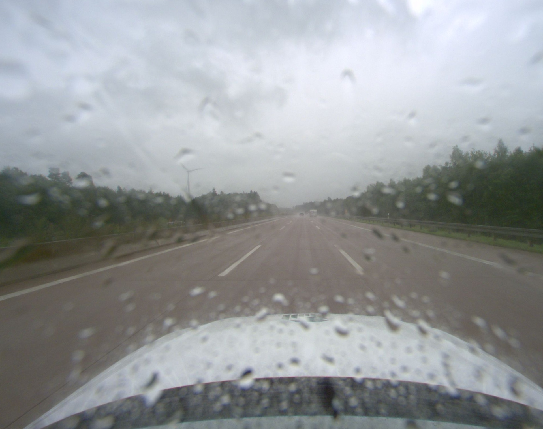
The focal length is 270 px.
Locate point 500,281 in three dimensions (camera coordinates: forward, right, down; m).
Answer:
(5.27, 4.78, 1.38)

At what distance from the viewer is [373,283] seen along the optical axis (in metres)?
5.53

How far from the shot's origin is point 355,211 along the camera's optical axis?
5816cm

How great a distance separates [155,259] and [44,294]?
4.03 meters

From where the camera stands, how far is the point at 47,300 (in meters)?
5.36

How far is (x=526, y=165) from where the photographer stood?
29.3 m

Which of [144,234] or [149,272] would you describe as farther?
[144,234]

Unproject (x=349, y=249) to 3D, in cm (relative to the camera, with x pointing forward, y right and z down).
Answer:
(1036, 303, 135)

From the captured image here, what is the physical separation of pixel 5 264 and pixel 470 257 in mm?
12288

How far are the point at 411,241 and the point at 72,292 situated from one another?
12.4 m

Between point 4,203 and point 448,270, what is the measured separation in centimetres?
7489

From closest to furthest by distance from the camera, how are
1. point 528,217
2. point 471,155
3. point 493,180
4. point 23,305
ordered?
point 23,305
point 528,217
point 493,180
point 471,155

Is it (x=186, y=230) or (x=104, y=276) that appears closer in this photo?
(x=104, y=276)

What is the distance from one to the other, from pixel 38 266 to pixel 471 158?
47.3 metres

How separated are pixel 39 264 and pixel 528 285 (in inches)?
444

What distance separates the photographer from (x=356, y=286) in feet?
17.4

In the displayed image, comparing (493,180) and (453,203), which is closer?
(493,180)

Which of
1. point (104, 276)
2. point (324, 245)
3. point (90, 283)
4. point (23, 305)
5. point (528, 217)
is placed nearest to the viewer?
point (23, 305)

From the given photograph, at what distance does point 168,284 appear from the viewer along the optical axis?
20.4ft

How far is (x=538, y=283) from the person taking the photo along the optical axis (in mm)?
5042

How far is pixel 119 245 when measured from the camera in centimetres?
1098

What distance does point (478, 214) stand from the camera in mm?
36263

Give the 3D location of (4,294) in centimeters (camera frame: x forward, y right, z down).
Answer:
(606, -521, 156)
